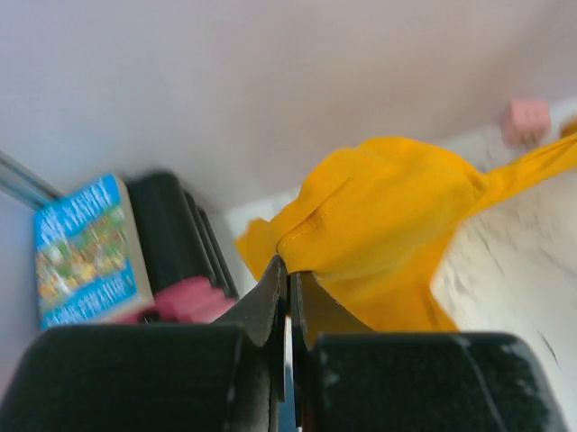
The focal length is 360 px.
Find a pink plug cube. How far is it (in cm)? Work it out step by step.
Pixel: (527, 119)
Opposite edges: (526, 99), (526, 144)
Apparent size = 144 - 99 = 45 px
True size ≈ 8.1 cm
Distance = focal length * true size / apparent size = 360 * 8.1 / 45 = 64.8 cm
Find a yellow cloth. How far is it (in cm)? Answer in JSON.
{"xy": [373, 218], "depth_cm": 13.9}
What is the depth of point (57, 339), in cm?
3.3
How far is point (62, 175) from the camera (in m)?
0.50
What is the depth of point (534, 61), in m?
0.56
